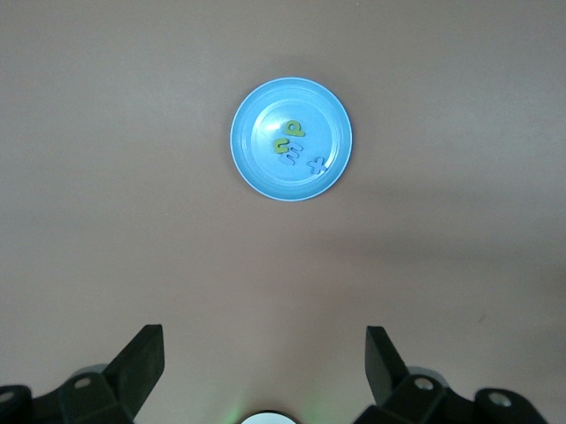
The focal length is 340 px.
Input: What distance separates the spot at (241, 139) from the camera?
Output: Roughly 57.5 centimeters
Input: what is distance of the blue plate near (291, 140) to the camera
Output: Roughly 57.9 centimeters
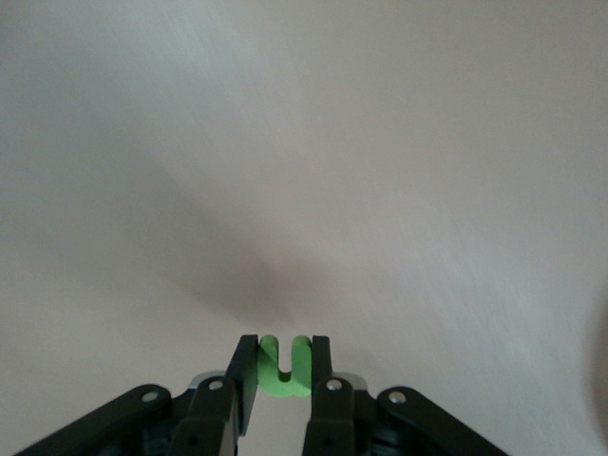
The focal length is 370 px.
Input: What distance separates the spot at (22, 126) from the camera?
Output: Roughly 19.3 centimeters
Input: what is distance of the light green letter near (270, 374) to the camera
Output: Roughly 15.2 centimeters
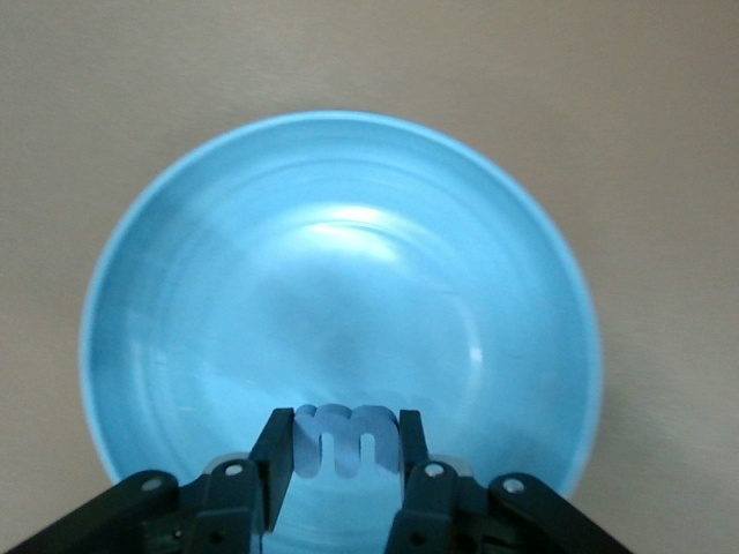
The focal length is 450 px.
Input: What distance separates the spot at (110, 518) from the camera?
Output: Roughly 9.6 centimeters
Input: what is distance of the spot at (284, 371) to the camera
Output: Roughly 19.1 centimeters
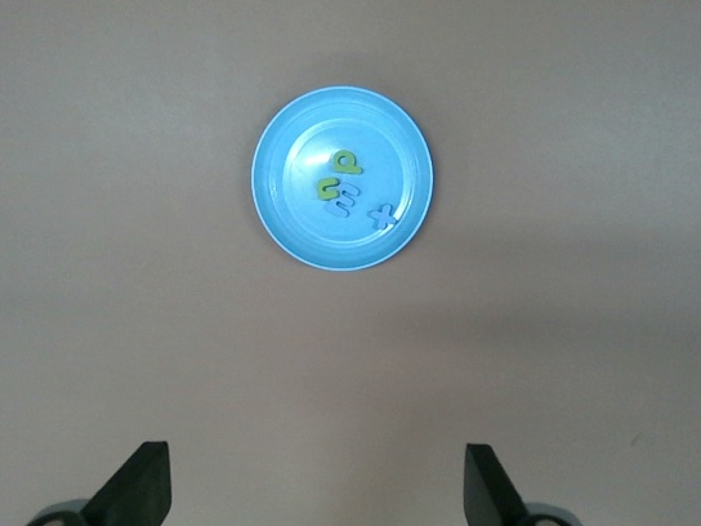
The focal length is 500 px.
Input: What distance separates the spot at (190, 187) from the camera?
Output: Roughly 58.4 centimeters
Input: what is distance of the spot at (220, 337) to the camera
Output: Roughly 61.4 centimeters
